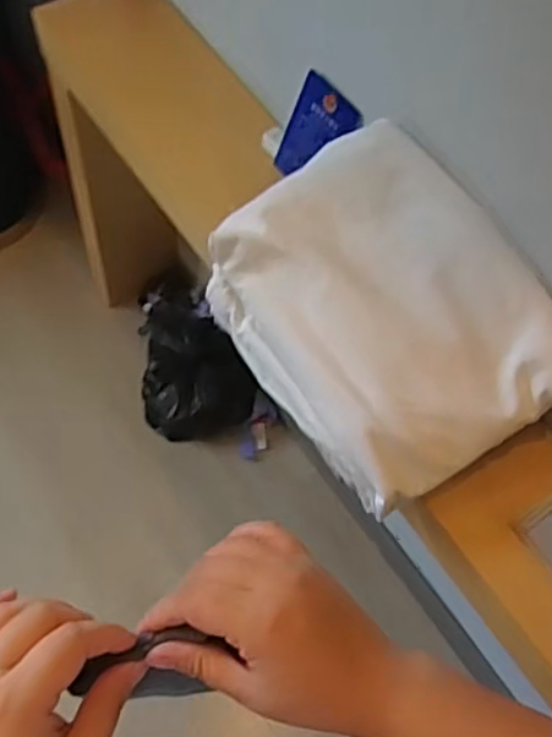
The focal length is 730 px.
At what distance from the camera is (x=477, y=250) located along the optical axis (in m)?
0.83

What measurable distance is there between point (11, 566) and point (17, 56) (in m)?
1.08

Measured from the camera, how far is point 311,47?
42.56 inches

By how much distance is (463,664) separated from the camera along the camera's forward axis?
1451 millimetres

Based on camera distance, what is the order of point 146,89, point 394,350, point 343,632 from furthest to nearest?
point 146,89, point 394,350, point 343,632

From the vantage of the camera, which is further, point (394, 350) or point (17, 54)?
point (17, 54)

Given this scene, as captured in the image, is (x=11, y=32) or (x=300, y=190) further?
(x=11, y=32)

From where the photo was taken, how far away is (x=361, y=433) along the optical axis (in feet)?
2.60

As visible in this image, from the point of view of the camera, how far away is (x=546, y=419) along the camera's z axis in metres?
0.91

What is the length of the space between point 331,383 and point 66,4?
86.1cm

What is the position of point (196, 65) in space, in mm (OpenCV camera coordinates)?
(-137, -514, 1350)

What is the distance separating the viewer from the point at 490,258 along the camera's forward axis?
82.3cm

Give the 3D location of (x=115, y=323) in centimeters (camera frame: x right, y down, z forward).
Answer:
(-37.2, -9.2, 173.8)

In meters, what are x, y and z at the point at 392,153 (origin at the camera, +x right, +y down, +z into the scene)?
(0.138, -0.246, 0.900)

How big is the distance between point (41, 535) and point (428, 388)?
1.01 metres

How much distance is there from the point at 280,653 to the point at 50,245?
1.65 meters

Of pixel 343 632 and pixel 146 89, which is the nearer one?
pixel 343 632

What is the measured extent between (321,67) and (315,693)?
926mm

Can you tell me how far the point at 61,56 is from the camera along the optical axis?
1315mm

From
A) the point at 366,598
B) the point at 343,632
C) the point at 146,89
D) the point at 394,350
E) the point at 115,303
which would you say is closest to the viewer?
the point at 343,632

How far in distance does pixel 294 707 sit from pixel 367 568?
1257 mm

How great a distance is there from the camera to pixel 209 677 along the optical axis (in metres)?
0.36

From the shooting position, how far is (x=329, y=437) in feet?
2.71
